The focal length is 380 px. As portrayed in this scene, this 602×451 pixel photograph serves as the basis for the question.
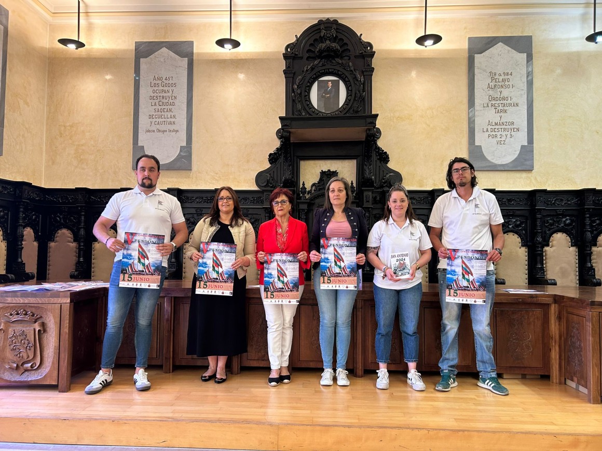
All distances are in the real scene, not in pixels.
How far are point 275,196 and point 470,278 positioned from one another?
147 centimetres

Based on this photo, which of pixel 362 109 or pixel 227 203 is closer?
pixel 227 203

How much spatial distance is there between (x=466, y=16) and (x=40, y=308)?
18.1ft

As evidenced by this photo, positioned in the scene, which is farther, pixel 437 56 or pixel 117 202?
pixel 437 56

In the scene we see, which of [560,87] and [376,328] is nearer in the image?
[376,328]

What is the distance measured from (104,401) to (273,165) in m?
3.12

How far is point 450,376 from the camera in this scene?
2.75 m

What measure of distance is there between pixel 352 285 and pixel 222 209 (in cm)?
108

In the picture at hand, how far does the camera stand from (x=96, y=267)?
15.5ft

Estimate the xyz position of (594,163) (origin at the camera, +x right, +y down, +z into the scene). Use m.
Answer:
(3.61, -0.76, 4.66)

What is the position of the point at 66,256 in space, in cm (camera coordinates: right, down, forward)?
(-296, 40, 477)

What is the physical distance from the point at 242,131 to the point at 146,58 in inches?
63.7

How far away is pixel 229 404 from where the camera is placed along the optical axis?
8.02 ft

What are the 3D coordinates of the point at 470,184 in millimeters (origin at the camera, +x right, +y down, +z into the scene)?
(1237, -297, 2770)

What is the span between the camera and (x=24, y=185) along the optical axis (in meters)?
4.40

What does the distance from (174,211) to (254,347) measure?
125cm

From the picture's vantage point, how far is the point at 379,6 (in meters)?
4.80

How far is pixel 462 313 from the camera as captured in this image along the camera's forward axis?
9.84 feet

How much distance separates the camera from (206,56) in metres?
4.98

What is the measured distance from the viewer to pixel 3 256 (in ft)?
13.9

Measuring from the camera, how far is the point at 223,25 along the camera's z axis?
498 cm
